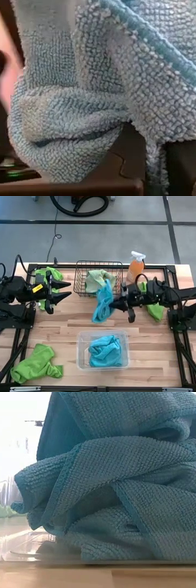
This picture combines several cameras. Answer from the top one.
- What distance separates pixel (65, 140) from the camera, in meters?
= 0.102
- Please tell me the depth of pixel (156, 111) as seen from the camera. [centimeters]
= 8.4
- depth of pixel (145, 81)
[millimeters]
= 83
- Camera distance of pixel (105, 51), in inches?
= 3.6
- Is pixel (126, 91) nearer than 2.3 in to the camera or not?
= no
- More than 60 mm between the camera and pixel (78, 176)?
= yes
